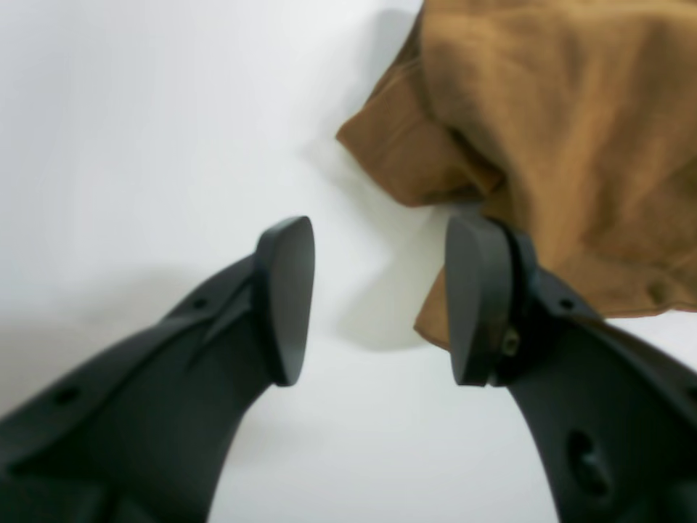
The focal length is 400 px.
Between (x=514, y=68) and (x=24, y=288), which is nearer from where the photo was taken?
(x=514, y=68)

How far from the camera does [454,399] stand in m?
0.177

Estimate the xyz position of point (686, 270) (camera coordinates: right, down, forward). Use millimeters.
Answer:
(134, 4, 142)

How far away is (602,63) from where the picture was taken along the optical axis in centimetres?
11.1

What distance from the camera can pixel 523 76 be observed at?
0.118 meters

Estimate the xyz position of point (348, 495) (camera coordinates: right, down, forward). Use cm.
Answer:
(0.1, 11.6, 19.5)

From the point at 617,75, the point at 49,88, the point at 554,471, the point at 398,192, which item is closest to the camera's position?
the point at 554,471

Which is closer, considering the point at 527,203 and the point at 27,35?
the point at 527,203

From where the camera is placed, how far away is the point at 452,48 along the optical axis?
0.125 metres

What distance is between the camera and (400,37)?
17.6 centimetres

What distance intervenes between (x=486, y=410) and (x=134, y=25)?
26.6 cm

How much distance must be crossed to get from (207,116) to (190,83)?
0.065 ft

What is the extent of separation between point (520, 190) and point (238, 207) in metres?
0.139

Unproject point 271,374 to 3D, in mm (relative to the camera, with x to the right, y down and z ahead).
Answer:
(-18, 27, 98)

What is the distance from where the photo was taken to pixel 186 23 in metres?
0.212

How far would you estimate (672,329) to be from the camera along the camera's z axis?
150 millimetres

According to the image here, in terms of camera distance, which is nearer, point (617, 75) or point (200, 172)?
point (617, 75)

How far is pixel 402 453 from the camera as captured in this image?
0.609 ft

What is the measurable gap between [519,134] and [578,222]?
0.150 feet

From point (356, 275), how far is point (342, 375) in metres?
0.050

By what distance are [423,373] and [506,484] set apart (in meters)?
0.062

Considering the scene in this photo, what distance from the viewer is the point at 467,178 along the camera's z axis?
0.496 feet

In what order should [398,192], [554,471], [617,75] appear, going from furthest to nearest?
1. [398,192]
2. [617,75]
3. [554,471]
